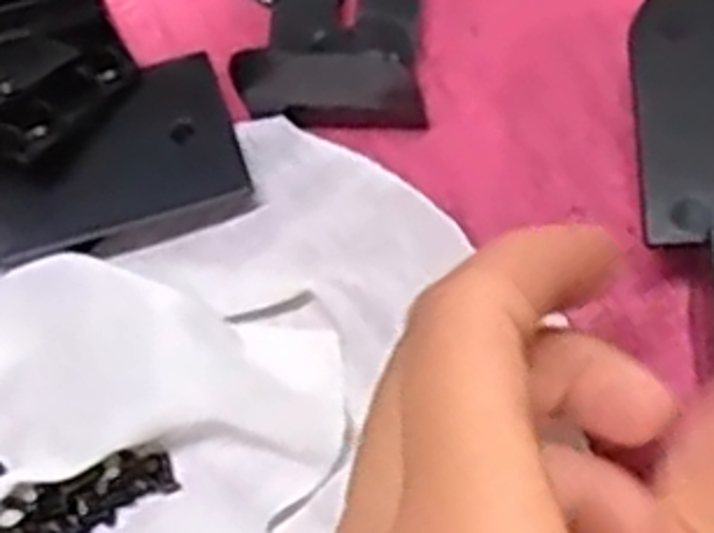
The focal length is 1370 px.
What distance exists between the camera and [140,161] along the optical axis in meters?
0.294

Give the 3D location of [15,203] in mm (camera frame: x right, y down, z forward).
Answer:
(-70, -13, 288)

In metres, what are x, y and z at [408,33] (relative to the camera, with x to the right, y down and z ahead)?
(0.011, -0.051, 0.298)

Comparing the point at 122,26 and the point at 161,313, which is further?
the point at 122,26

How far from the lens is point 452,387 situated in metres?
0.196

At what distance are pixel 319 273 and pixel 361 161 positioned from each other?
0.028 m

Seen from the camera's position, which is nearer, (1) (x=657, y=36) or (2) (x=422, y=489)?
(2) (x=422, y=489)

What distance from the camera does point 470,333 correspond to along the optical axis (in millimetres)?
201

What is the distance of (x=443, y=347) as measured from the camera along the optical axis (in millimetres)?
201

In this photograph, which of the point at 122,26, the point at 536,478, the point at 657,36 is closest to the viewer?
the point at 536,478

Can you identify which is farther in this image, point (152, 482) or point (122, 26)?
point (122, 26)

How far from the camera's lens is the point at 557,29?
0.303m

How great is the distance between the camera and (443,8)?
1.017 ft

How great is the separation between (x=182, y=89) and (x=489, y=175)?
0.069m

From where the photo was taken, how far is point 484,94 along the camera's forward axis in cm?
30.2

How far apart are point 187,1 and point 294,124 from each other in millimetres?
46

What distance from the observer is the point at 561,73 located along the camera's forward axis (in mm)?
302

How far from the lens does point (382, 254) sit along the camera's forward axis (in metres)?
0.290

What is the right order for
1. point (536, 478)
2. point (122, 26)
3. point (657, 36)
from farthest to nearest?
point (122, 26) → point (657, 36) → point (536, 478)

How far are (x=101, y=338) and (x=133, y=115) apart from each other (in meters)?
0.049

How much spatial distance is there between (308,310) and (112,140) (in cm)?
5.5

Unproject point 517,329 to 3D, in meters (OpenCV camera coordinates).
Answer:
(0.024, 0.009, 0.206)

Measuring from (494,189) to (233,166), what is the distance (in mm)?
57
